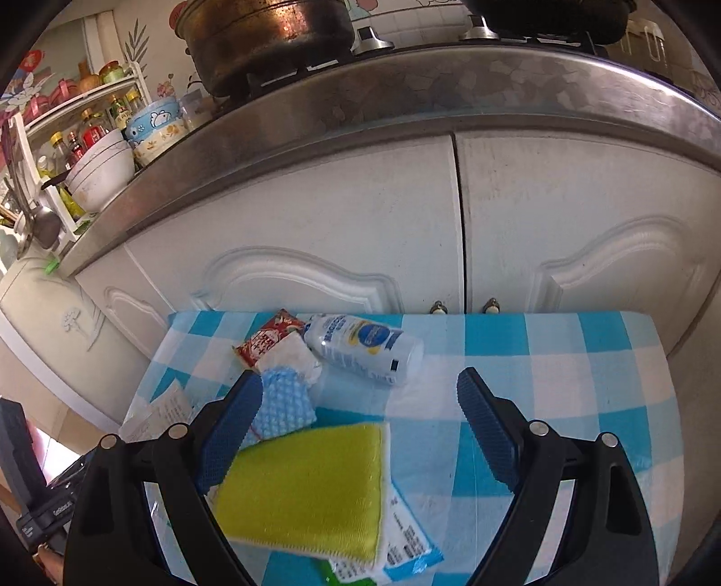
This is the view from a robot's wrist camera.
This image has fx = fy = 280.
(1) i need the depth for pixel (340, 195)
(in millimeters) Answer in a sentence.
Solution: The camera sees pixel (340, 195) at a depth of 196 millimeters.
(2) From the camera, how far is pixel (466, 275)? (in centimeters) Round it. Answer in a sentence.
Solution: The distance from the camera to pixel (466, 275) is 23 centimeters.
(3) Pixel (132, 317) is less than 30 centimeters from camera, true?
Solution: Nope
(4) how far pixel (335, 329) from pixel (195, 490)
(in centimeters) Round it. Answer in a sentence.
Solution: The actual distance between pixel (335, 329) and pixel (195, 490) is close to 17 centimeters.
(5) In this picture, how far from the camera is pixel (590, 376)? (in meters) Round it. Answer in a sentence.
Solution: From where the picture was taken, pixel (590, 376) is about 0.16 meters away.
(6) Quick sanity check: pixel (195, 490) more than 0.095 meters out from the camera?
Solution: Nope
